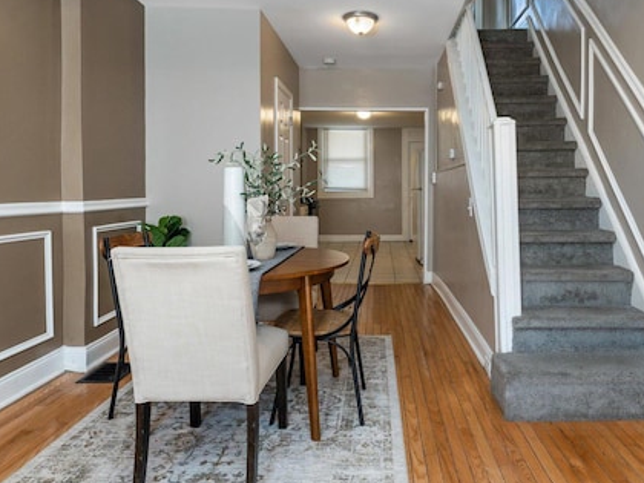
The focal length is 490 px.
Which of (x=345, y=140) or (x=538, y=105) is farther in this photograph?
(x=345, y=140)

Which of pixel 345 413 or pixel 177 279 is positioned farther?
pixel 345 413

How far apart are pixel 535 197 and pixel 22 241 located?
3077 millimetres

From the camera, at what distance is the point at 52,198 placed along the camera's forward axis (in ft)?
9.69

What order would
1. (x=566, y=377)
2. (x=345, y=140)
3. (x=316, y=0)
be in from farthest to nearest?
1. (x=345, y=140)
2. (x=316, y=0)
3. (x=566, y=377)

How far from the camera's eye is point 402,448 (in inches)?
81.4

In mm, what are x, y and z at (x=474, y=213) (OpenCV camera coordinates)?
(1022, -185, 3158)

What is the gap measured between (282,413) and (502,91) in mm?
3153

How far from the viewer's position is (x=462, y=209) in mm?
3713

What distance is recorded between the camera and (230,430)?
232 centimetres

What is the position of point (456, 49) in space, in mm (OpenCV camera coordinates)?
(1155, -1649, 3990)

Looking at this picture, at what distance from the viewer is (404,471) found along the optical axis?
1.91 meters

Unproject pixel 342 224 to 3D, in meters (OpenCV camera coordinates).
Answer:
(0.45, -0.35, 9.81)

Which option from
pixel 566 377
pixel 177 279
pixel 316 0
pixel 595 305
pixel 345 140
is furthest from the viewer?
pixel 345 140

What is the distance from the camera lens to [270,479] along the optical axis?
1.92 meters

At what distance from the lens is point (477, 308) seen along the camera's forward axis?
3.17 meters

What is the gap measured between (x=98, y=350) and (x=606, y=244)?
127 inches

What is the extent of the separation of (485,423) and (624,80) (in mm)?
2056

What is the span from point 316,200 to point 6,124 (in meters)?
6.91

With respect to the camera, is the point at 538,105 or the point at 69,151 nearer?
the point at 69,151

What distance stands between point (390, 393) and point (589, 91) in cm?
238

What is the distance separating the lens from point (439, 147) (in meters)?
5.02

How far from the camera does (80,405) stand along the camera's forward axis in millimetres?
2655
